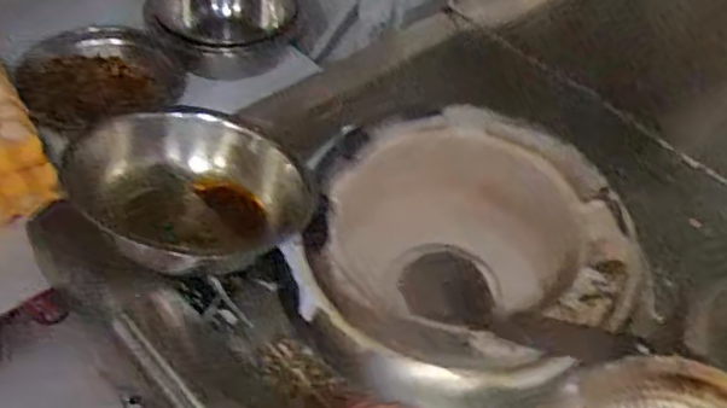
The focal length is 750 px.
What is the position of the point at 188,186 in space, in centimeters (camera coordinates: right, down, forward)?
(-20.3, -2.0, 87.2)

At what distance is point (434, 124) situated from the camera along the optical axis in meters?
0.94

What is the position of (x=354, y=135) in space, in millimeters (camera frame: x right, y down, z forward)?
(-11, -85, 931)

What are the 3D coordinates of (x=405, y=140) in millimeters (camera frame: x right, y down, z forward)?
(52, -79, 930)

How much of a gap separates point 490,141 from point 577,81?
0.18 metres

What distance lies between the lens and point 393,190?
98.3 centimetres

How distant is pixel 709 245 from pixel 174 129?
64.7cm

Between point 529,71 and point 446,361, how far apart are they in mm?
461

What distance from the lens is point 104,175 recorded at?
0.86m

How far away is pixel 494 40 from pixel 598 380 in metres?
0.51

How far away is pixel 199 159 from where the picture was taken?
2.959 ft

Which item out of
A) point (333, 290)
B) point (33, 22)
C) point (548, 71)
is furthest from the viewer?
point (33, 22)

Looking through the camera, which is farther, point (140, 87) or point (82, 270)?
point (140, 87)

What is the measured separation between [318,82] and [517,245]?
0.39 metres

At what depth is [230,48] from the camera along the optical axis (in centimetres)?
113.6

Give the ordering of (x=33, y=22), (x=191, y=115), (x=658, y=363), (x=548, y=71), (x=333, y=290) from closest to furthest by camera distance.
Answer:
(x=658, y=363) → (x=333, y=290) → (x=191, y=115) → (x=548, y=71) → (x=33, y=22)

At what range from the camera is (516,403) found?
0.76 meters

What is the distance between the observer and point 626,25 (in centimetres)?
100.2

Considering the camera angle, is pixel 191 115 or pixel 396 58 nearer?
pixel 191 115

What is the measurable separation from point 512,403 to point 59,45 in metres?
0.88

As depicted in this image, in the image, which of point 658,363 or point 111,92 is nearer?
point 658,363

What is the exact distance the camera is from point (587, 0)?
1012mm

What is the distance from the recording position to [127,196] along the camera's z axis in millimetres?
869
